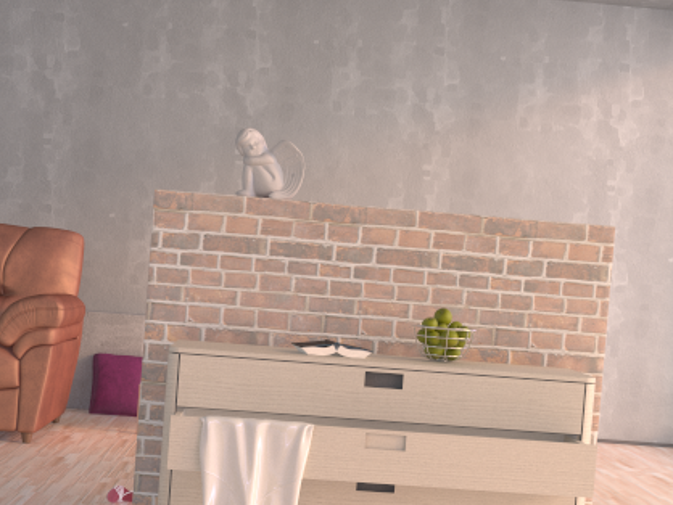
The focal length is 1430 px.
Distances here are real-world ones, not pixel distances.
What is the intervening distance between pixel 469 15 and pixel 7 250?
2898mm

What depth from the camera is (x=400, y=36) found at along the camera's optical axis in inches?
316

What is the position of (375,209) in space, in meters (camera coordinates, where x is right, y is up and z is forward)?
(0.12, 0.13, 4.36)

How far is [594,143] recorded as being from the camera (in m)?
8.08

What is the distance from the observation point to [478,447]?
370 cm

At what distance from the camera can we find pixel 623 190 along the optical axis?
8.08 metres

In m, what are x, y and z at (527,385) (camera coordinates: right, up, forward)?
(0.53, -0.37, 3.91)

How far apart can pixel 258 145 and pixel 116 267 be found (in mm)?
3706

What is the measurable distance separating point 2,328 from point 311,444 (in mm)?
2871

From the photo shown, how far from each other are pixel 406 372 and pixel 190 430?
0.63 m

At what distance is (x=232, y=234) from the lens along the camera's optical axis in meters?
4.34

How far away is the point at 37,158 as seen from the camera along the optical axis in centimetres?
795

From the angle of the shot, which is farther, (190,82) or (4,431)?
(190,82)

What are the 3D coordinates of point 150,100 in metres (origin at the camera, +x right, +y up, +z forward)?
(-1.02, 0.84, 7.98)

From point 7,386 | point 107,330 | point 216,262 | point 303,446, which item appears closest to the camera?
point 303,446

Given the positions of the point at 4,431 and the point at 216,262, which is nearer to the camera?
the point at 216,262

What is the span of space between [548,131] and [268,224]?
402 cm

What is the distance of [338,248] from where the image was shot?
435 centimetres

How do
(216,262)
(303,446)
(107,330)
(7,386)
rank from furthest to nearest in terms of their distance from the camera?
1. (107,330)
2. (7,386)
3. (216,262)
4. (303,446)

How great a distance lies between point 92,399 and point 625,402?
9.79 feet

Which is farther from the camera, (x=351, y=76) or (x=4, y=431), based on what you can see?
(x=351, y=76)

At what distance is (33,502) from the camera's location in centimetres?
477

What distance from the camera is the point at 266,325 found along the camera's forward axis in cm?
434
